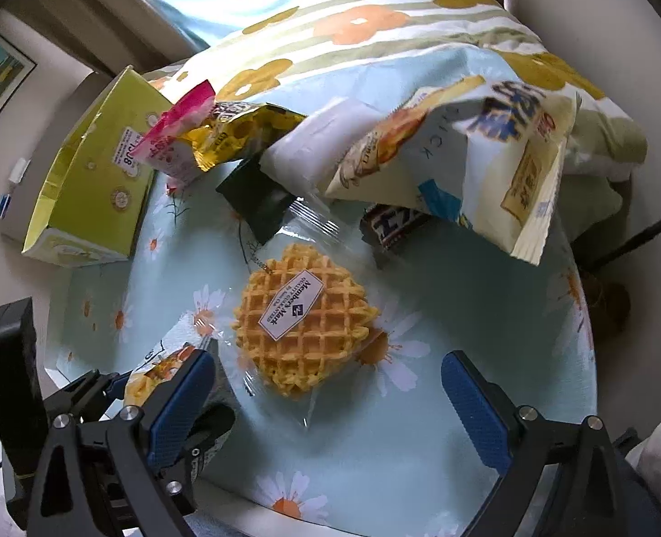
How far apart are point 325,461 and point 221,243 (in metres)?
0.187

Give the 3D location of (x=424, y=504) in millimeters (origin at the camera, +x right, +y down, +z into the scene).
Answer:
(55, 136, 111)

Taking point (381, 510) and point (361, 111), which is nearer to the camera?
point (381, 510)

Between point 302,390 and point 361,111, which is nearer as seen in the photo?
point 302,390

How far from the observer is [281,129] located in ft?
0.691

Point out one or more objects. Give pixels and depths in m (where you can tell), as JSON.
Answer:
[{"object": "large cream chip bag", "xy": [461, 156], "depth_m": 0.085}, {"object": "table", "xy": [416, 441], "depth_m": 0.130}, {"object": "small chocolate bar", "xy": [394, 228], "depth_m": 0.158}, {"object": "striped flowered cushion", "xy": [370, 33]}]

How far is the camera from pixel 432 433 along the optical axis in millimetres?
128

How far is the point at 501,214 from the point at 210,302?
8.20 inches

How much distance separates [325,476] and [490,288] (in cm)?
15.2

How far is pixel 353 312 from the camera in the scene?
0.488 feet

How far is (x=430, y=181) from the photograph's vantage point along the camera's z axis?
110 mm

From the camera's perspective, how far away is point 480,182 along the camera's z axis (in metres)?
0.076

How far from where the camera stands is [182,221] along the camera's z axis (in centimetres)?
25.5

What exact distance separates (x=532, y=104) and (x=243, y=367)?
223mm

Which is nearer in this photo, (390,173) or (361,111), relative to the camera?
(390,173)

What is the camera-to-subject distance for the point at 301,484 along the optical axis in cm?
13.9

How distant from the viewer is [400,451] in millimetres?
130

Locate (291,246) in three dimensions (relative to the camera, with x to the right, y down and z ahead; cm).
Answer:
(-2.4, -1.4, 17.6)
